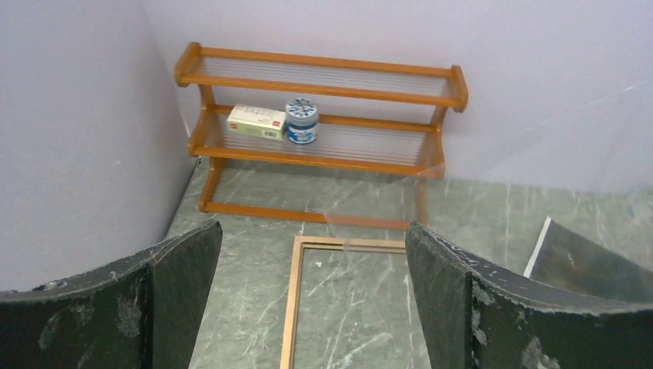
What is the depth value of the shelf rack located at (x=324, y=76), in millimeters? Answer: 620 mm
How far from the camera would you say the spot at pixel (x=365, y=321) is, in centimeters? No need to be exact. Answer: 61 cm
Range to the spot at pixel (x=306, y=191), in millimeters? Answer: 789 mm
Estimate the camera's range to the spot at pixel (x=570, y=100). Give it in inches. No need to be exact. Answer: 25 in
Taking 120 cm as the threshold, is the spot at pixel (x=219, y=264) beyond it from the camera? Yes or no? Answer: no
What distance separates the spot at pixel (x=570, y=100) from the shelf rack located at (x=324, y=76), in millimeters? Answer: 481 mm
